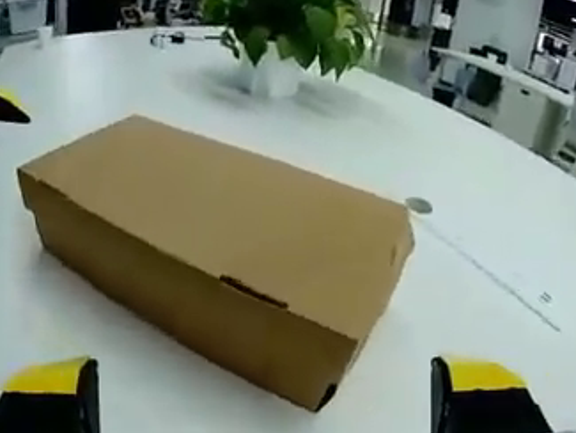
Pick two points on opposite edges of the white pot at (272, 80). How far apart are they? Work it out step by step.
Real span ≈ 13.1 cm
Opposite edges: (242, 79), (301, 67)
Span in pixels = √((301 - 242)² + (79 - 67)²) = 60 px
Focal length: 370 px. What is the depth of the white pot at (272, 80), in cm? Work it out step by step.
Depth = focal length × real span / span in pixels = 370 × 13.1 / 60 = 80.8 cm
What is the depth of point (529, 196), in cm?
54.9
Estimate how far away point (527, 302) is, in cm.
32.6
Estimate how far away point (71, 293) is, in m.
0.283
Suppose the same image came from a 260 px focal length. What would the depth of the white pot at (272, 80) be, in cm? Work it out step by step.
Depth = focal length × real span / span in pixels = 260 × 13.1 / 60 = 56.8 cm
